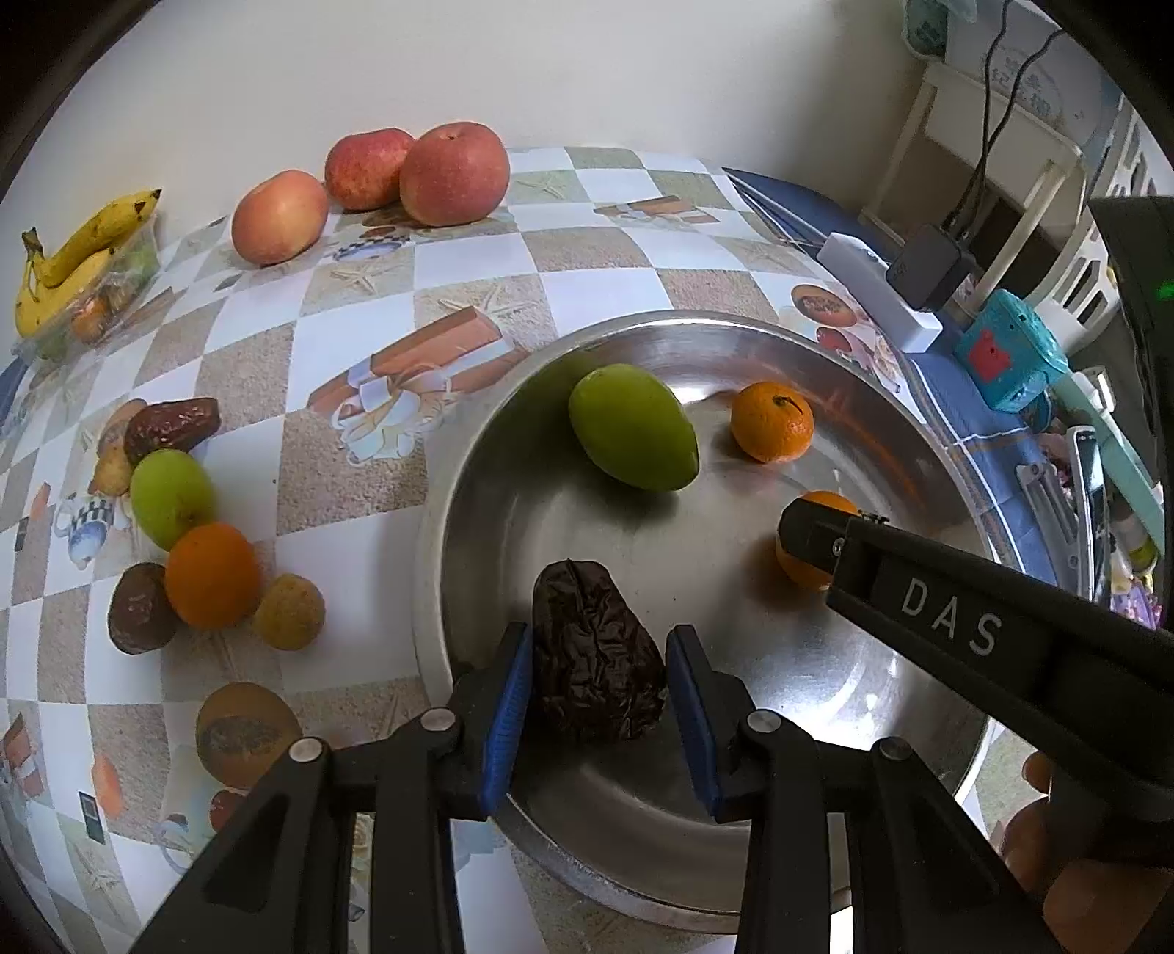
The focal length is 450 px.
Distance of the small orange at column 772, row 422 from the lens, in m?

About 0.166 m from the camera.

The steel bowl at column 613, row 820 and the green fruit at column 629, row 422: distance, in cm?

It's about 12.7 cm.

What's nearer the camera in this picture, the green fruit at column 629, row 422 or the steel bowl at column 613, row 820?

The steel bowl is in front.

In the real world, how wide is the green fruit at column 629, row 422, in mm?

I'd estimate 36 mm.

